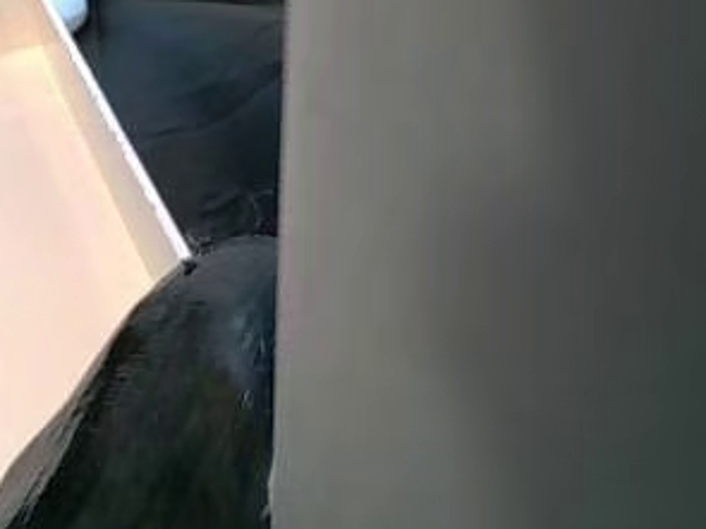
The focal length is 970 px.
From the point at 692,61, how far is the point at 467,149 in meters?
0.01

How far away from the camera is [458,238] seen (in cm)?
5.9

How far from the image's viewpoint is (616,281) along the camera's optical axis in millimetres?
57

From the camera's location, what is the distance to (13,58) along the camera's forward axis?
321 millimetres

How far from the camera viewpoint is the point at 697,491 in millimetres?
60

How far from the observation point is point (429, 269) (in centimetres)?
6.1

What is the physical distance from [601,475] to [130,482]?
1.20 inches

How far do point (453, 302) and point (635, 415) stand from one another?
0.01 metres

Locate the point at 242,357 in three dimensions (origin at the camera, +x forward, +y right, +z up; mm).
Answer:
(75, -8, -7)

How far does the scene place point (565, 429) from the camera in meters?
0.06

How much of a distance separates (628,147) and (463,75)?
0.034 ft

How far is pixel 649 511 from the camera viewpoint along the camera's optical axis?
62mm

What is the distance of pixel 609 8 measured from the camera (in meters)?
0.05

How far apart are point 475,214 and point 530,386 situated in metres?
0.01

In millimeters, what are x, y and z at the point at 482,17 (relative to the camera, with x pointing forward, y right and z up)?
(54, 7, 14)

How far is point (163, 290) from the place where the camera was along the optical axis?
8.0 centimetres

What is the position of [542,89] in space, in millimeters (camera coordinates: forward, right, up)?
(53, 11, 10)
